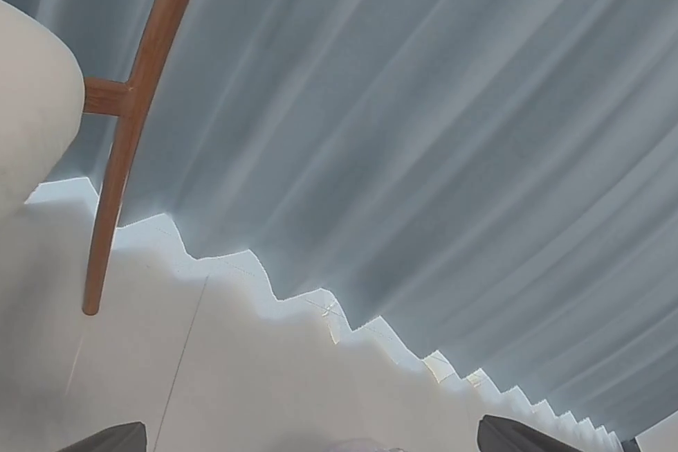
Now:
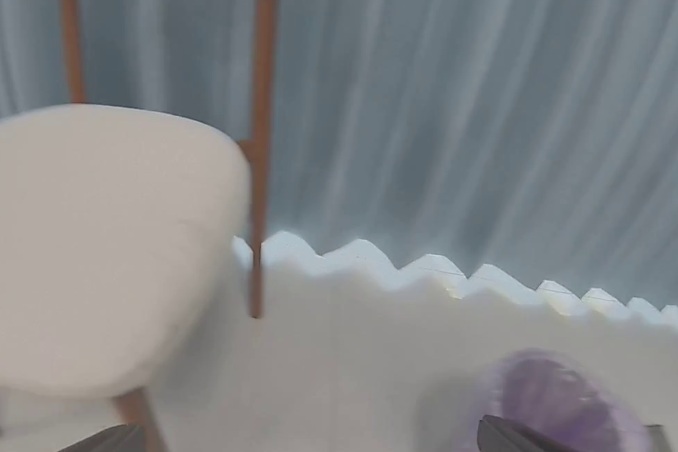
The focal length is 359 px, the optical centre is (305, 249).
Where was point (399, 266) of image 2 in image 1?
[282, 295]
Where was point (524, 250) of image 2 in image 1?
[422, 314]
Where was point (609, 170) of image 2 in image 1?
[540, 264]
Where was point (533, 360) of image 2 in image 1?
out of view
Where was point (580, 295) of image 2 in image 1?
[462, 374]
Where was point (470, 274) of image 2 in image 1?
[357, 324]
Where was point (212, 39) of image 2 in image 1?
out of view
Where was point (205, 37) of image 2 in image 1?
out of view
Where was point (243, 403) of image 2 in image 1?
[42, 424]
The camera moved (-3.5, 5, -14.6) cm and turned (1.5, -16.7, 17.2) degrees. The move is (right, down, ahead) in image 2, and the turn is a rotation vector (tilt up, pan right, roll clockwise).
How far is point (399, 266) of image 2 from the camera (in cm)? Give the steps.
Same point in image 1: (282, 295)
Lens distortion: small
Without the rotation = (282, 295) rotated by (-1.5, 16.7, -17.2) degrees = (403, 295)
Shift in y = 295 − 266 = 29 px
Pixels from centre = 295 − 249 = 46 px
Depth = (focal length × move down − pixels from centre × move ahead) / shift = (359 × 5 − 46 × (-14.6)) / 29 = (1795 − (-671.6)) / 29 = 2466.6 / 29 = 85.1 cm
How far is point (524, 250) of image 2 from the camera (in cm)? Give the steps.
Same point in image 1: (422, 314)
Lens distortion: too large to triangulate
Depth ≈ 87.2 cm
